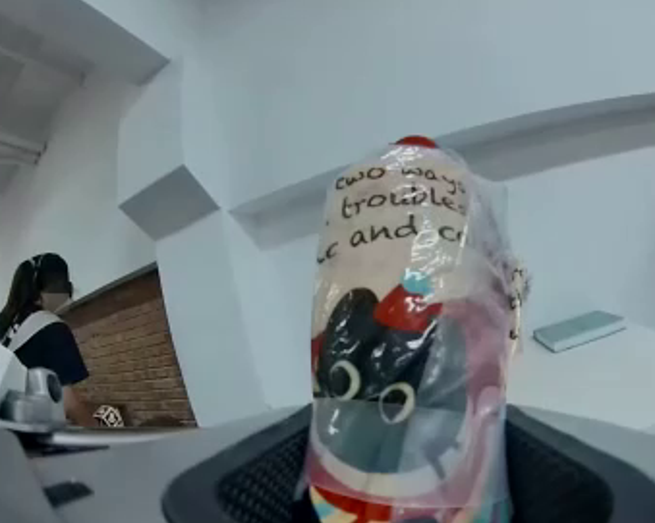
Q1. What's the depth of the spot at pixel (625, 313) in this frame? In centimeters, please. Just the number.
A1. 66.8

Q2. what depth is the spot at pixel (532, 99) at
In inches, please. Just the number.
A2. 27.3

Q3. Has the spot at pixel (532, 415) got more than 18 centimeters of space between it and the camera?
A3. Nope.

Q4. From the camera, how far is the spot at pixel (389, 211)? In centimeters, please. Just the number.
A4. 9.5

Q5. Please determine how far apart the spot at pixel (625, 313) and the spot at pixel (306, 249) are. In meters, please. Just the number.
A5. 1.231

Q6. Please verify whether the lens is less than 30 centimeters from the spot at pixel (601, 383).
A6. Nope.

